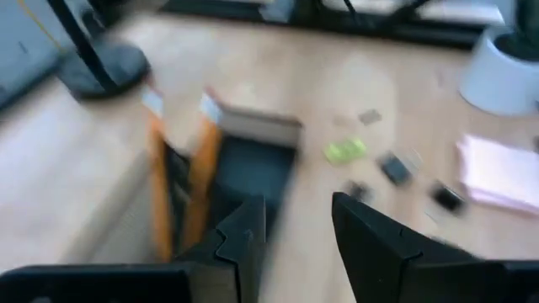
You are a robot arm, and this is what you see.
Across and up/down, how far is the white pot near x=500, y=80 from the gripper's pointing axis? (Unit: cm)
right by 26.7 centimetres / up by 2.8 centimetres

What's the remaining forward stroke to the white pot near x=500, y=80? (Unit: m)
0.243 metres

